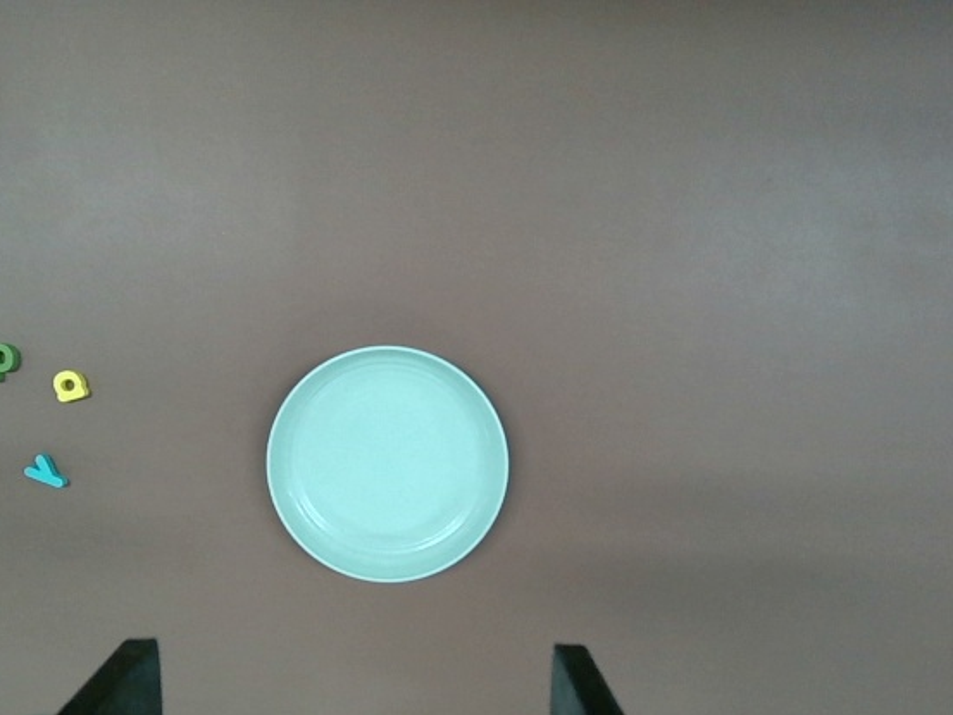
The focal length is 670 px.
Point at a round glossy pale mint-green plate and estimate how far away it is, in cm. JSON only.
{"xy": [388, 448], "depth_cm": 56.5}
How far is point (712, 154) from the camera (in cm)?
52.4
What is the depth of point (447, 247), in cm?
54.2
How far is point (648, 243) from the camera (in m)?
0.54
